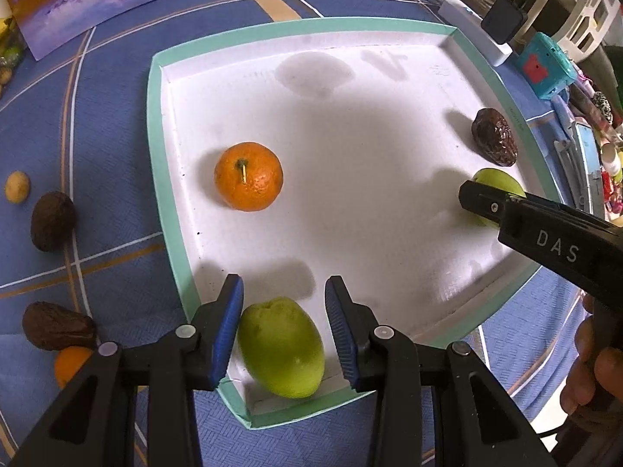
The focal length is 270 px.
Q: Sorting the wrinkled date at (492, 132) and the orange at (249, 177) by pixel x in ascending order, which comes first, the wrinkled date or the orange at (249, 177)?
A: the orange
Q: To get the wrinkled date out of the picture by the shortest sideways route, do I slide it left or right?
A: right
